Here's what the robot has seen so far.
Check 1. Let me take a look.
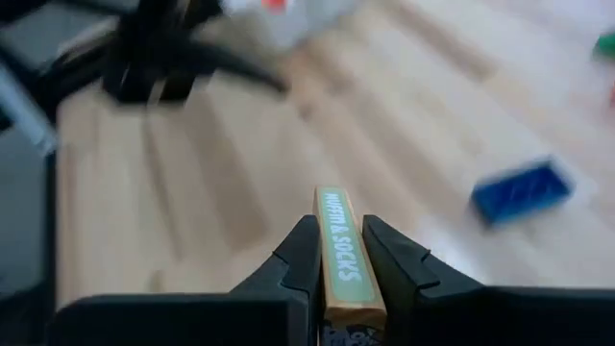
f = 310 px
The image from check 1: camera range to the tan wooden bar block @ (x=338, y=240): 9 cm
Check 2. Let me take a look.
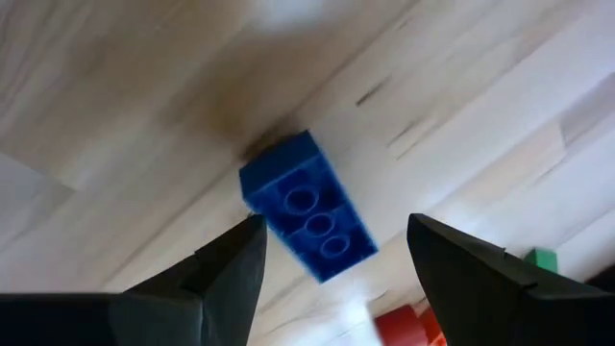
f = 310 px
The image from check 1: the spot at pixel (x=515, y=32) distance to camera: 36 cm
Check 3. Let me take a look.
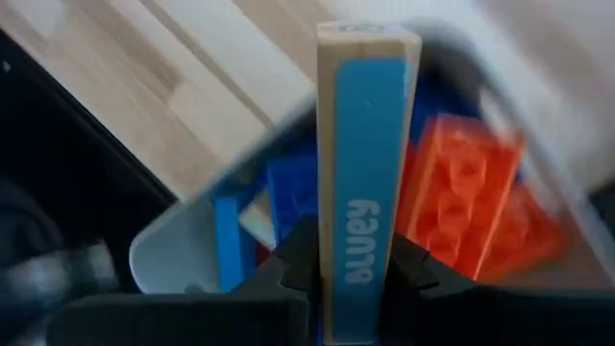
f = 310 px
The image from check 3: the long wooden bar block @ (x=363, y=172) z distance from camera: 6 cm
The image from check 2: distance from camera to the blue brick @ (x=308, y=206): 12 cm
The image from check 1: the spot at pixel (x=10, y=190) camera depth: 43 cm
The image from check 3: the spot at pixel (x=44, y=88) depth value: 25 cm
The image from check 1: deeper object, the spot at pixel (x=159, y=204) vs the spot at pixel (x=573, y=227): the spot at pixel (x=159, y=204)
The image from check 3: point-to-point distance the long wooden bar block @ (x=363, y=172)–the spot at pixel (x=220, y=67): 18 cm
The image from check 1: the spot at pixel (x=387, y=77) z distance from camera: 37 cm
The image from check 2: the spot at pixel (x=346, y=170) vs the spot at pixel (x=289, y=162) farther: the spot at pixel (x=346, y=170)
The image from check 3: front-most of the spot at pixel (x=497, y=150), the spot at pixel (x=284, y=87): the spot at pixel (x=497, y=150)
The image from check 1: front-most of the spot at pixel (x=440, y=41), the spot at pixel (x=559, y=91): the spot at pixel (x=559, y=91)
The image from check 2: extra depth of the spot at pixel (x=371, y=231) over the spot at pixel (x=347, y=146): 3 cm
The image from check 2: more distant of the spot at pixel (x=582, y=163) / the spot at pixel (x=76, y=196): the spot at pixel (x=582, y=163)
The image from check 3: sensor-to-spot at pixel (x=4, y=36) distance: 24 cm
